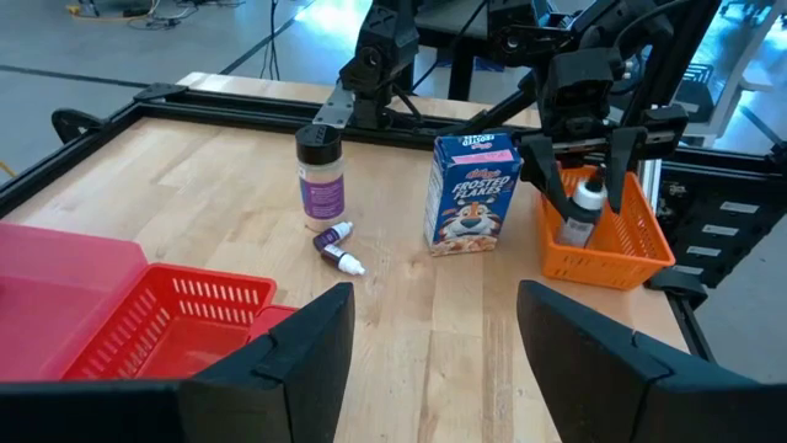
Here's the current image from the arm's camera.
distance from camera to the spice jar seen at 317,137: 0.386 m.
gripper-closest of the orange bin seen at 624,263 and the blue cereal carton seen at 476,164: The blue cereal carton.
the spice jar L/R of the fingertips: Left.
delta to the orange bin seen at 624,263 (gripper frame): Right 0.202 m, down 0.105 m, forward 0.240 m.
